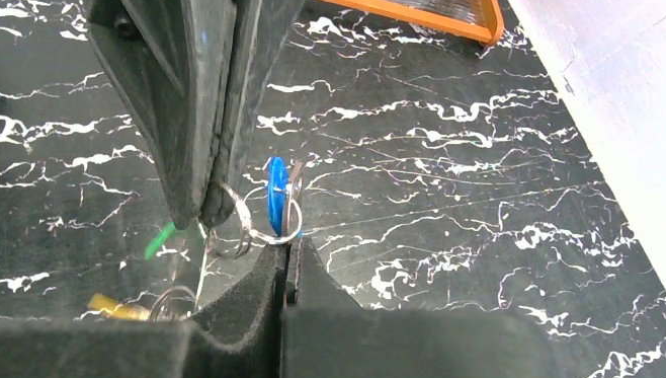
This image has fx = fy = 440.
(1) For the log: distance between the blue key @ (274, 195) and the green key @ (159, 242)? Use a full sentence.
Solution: The distance separating the blue key @ (274, 195) and the green key @ (159, 242) is roughly 26.5 cm.
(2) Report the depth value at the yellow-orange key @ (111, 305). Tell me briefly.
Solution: The yellow-orange key @ (111, 305) is at a depth of 32.6 cm.
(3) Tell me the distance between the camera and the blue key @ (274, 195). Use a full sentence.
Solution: The z-distance from the camera to the blue key @ (274, 195) is 13.0 cm.
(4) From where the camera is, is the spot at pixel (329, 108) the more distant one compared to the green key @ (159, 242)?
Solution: Yep.
